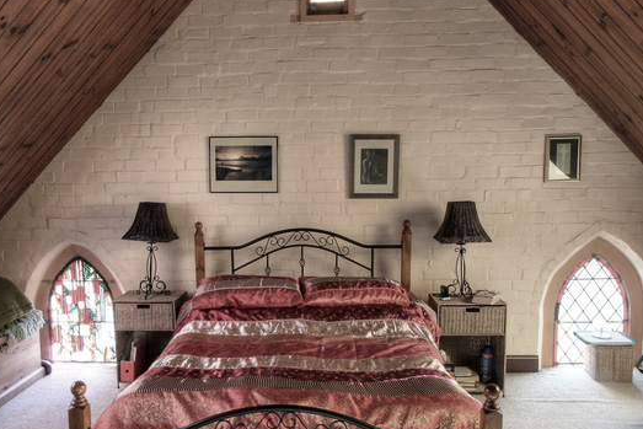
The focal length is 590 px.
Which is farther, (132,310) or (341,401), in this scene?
(132,310)

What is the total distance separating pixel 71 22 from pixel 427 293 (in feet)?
11.2

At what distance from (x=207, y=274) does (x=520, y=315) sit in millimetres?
2748

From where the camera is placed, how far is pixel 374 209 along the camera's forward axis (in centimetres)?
513

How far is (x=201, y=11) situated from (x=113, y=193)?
169 centimetres

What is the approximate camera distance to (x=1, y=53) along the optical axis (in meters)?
3.33

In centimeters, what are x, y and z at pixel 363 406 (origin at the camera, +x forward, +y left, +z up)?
(261, -18, -86)

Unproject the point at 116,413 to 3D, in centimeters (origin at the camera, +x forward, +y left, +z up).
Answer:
(257, 92, -89)

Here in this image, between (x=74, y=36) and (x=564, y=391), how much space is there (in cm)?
441

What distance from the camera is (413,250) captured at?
203 inches

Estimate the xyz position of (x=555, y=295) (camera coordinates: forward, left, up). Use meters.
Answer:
(5.26, -2.05, -0.73)

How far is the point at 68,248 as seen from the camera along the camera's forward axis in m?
5.26

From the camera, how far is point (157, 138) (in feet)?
16.7

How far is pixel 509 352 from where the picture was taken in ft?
17.0

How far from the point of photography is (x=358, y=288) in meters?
4.43

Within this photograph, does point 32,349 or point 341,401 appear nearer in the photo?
point 341,401

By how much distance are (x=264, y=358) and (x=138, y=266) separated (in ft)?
7.71

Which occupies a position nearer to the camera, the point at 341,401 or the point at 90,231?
the point at 341,401

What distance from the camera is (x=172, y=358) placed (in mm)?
3232

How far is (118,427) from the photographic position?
2522 millimetres

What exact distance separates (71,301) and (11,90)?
227 cm
